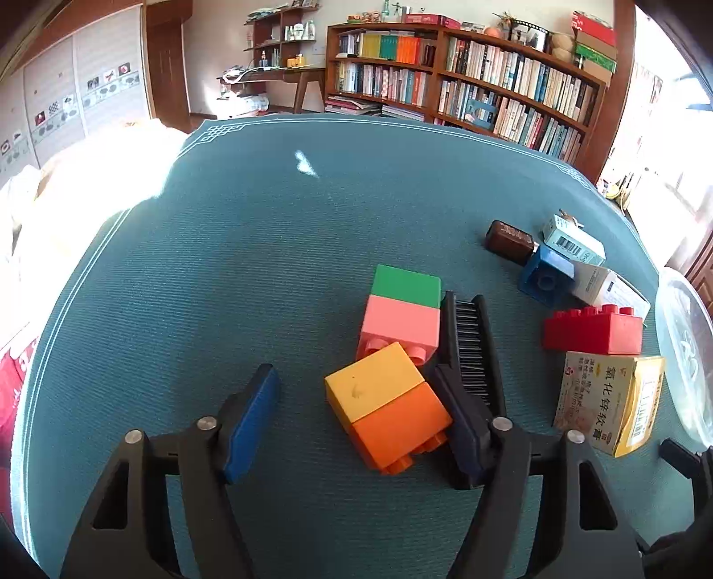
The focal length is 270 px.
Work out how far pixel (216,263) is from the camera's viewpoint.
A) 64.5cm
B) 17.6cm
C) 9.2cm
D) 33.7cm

B) 17.6cm

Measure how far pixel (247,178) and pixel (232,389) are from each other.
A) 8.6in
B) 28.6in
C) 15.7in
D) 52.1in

A) 8.6in

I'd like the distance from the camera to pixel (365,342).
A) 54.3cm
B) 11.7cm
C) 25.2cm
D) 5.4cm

B) 11.7cm

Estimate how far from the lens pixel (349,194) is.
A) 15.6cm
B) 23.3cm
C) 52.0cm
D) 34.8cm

B) 23.3cm

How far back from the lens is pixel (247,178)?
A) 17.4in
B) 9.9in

B) 9.9in

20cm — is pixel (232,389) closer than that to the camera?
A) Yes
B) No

A) Yes

